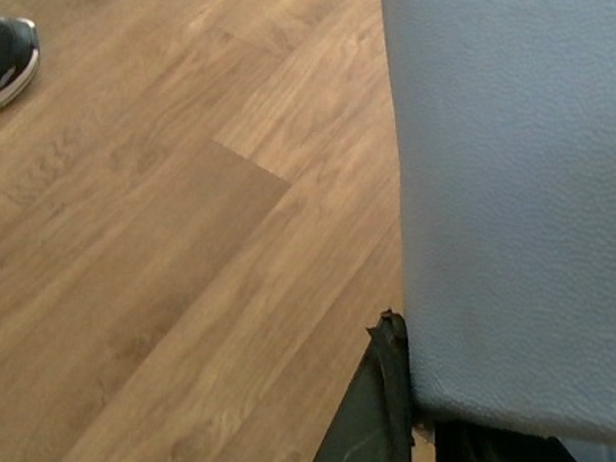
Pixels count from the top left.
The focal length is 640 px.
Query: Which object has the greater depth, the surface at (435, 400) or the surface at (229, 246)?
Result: surface at (229, 246)
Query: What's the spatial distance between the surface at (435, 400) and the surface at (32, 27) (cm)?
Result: 77.4
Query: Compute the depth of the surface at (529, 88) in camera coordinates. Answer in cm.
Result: 6.6
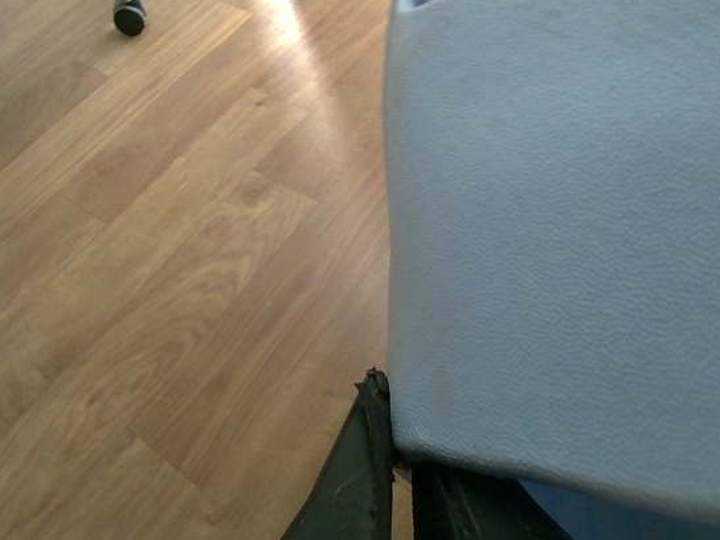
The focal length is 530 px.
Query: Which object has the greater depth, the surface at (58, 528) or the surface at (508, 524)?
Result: surface at (58, 528)
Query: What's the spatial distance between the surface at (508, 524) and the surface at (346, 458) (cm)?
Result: 2.2
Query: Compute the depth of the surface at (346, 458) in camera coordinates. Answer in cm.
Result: 7.1
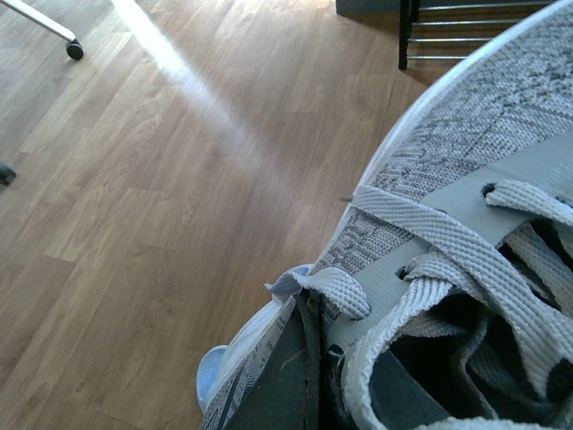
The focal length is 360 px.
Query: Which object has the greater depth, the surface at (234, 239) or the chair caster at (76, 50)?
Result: chair caster at (76, 50)
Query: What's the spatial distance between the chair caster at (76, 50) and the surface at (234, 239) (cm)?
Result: 103.0
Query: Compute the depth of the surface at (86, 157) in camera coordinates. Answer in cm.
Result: 93.3
